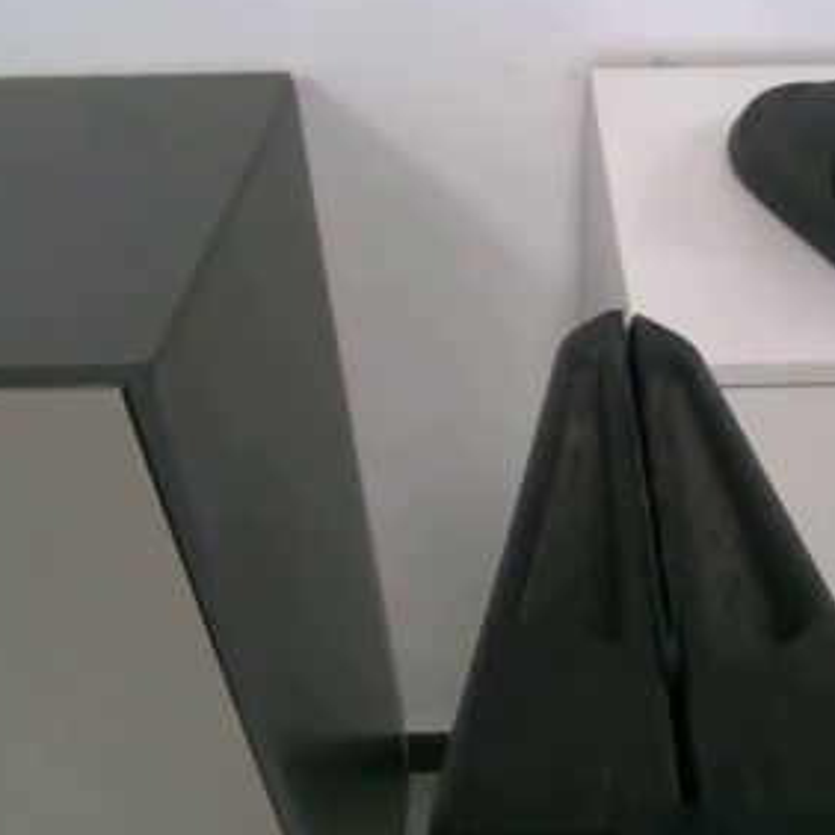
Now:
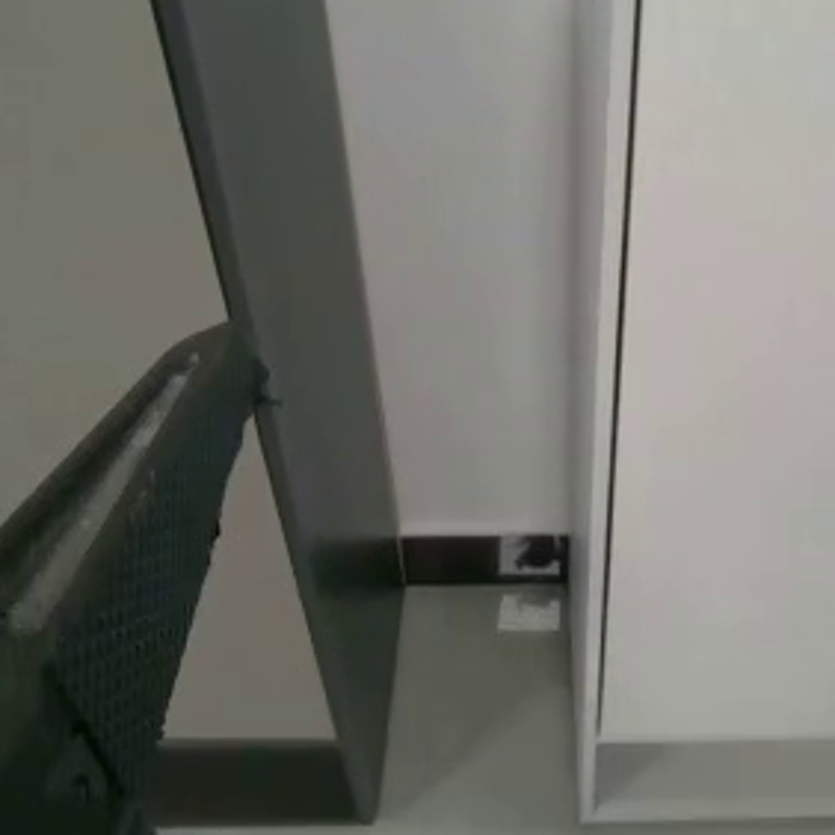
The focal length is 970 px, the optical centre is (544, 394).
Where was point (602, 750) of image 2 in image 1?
out of view
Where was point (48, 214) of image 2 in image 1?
[60, 664]
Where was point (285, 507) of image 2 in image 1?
out of view
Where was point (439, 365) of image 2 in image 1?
[445, 595]
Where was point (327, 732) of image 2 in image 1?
out of view
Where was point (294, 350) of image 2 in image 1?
[303, 698]
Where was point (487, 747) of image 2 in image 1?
out of view
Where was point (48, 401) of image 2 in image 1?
[60, 785]
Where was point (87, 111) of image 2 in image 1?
[98, 596]
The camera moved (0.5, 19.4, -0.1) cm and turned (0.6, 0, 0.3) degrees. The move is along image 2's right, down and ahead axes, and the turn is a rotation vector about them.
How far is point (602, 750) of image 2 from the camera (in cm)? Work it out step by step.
Match in image 1: out of view, so can't triangulate
Depth ~ 79.2 cm
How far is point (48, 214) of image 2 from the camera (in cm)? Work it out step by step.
Match in image 1: (60, 664)
Lens distortion: small
Corrected for the turn = (60, 664) rotated by (-0.6, 0, -0.3) degrees = (60, 678)
Shift in y = 678 - 214 = 464 px
Pixels from centre = 678 - 394 = 284 px
Depth = (focal length * move down - pixels from centre * move ahead) / shift = (970 * 19.4 - 284 * (-0.1)) / 464 = (18818 - (-28.4)) / 464 = 18846.4 / 464 = 40.6 cm
